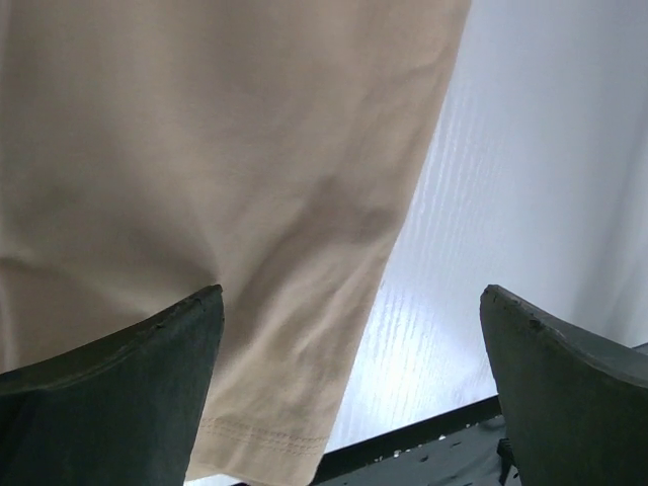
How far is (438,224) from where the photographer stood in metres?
0.187

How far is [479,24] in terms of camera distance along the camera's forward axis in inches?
6.02

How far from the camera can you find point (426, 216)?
0.183 metres

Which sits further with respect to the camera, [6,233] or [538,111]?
[538,111]

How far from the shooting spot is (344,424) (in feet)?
0.734

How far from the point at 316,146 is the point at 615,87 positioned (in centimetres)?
15.0

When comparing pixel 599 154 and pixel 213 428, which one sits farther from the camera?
pixel 599 154

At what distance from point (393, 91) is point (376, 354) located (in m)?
0.122

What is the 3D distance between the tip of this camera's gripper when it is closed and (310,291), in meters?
0.031

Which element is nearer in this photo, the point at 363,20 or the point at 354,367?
the point at 363,20

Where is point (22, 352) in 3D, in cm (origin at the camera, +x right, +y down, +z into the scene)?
(-9.3, 3.4, 14.1)

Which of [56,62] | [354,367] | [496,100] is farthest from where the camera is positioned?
[354,367]

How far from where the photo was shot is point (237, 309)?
0.166 metres

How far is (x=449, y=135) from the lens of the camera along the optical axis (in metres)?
0.169

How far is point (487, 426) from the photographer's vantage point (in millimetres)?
282

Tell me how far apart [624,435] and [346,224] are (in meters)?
0.116

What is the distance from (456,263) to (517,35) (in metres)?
0.099

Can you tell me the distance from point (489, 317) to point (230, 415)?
0.117m

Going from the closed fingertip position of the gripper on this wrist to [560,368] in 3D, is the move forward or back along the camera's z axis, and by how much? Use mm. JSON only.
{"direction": "back", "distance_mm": 61}

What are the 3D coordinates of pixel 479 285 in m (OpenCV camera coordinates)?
(0.079, 0.021, 0.216)

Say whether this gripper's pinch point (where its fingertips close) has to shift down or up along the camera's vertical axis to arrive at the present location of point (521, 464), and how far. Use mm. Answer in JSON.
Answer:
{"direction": "down", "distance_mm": 39}

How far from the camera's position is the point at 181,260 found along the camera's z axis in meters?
0.149

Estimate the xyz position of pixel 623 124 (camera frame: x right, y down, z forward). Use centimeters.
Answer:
(14.9, -6.0, 20.6)

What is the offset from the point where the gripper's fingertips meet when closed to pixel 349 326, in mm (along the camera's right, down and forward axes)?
(2, 18, 44)

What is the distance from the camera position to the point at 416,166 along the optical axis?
0.556 ft

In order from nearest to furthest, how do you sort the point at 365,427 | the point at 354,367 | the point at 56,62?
the point at 56,62 < the point at 354,367 < the point at 365,427

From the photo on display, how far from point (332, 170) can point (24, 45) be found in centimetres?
9.1
